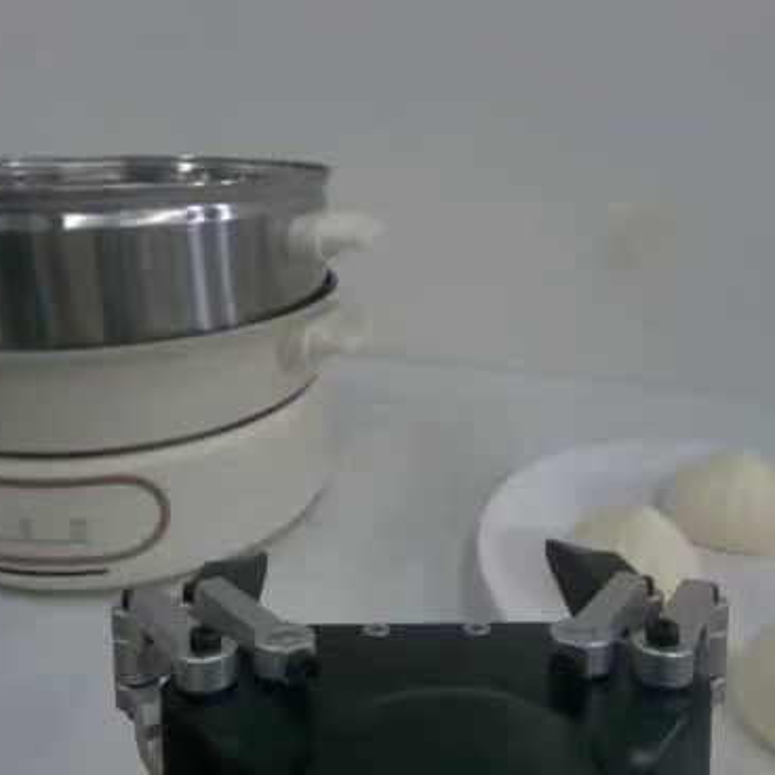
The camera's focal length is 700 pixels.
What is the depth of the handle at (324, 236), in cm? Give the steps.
Actual size ≈ 5.1 cm
Edge pixels: (287, 236), (375, 236)
Size in the image = 375 − 287 = 88 px
Distance = focal length × actual size ÷ size in the image = 700 × 5.1 ÷ 88 = 40.6 cm
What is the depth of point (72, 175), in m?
0.553
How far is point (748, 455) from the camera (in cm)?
45.7
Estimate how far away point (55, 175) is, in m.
0.548
